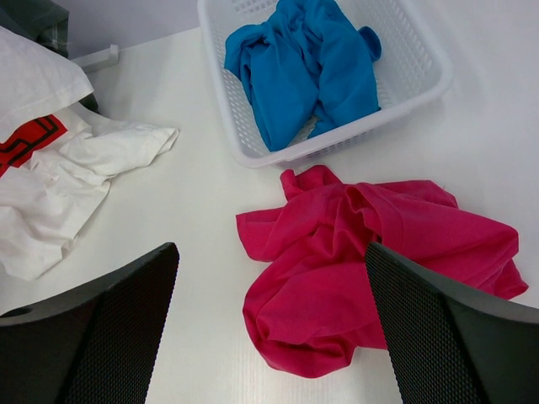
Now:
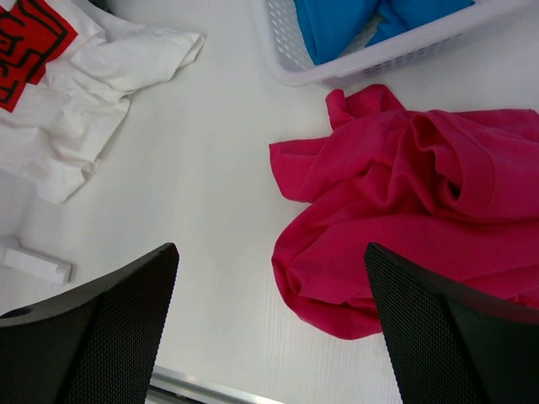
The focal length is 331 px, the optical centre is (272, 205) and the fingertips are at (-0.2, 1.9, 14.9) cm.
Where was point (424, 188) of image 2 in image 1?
[359, 240]
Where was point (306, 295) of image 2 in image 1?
[273, 338]
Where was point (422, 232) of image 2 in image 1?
[361, 275]
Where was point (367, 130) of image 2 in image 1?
[314, 200]
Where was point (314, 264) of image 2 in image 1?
[279, 311]
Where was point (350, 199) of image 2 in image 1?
[304, 254]
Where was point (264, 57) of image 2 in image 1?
[230, 146]
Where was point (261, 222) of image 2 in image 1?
[230, 283]
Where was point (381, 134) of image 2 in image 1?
[324, 202]
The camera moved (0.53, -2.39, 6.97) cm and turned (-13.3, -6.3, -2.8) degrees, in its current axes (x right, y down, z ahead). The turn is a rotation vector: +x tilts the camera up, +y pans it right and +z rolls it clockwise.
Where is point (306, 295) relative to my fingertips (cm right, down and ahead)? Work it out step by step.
Same point in image 1: (273, 338)
Lens distortion: small
Corrected for the turn = (273, 338) rotated by (13.3, 6.3, 2.8) degrees = (304, 256)
Parallax in y = 256 - 295 = -39 px
Pixels from centre = 256 - 205 = 51 px
Depth = (focal length × move down - pixels from centre × move ahead) / parallax = (331 × (-2.39) - 51 × 6.97) / (-39) = (-791.09 - 355.47) / (-39) = -1146.56 / (-39) = 29.4 cm
Right of the camera = (x - centre x) × depth / focal length = (306 - 272) × 29.4 / 331 = 3.0 cm
Down from the camera = (y - centre y) × depth / focal length = (295 - 205) × 29.4 / 331 = 8.0 cm
From the fingertips = (right, down, depth) - fingertips = (3.0, 8.0, 29.4) - (-0.2, 1.9, 14.9) = (3.2, 6.1, 14.5) cm
Between the fingers? no
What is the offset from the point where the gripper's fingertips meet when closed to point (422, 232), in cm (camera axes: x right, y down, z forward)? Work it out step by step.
Same point in image 1: (361, 275)
Lens distortion: small
Corrected for the turn = (361, 275) rotated by (13.3, 6.3, 2.8) degrees = (397, 203)
Parallax in y = 203 - 232 = -29 px
Pixels from centre = 203 - 205 = -2 px
Depth = (focal length × move down - pixels from centre × move ahead) / parallax = (331 × (-2.39) - (-2) × 6.97) / (-29) = (-791.09 - (-13.94)) / (-29) = -777.15 / (-29) = 26.8 cm
Right of the camera = (x - centre x) × depth / focal length = (422 - 272) × 26.8 / 331 = 12.1 cm
Down from the camera = (y - centre y) × depth / focal length = (232 - 205) × 26.8 / 331 = 2.2 cm
From the fingertips = (right, down, depth) - fingertips = (12.1, 2.2, 26.8) - (-0.2, 1.9, 14.9) = (12.3, 0.3, 11.9) cm
Between the fingers? no
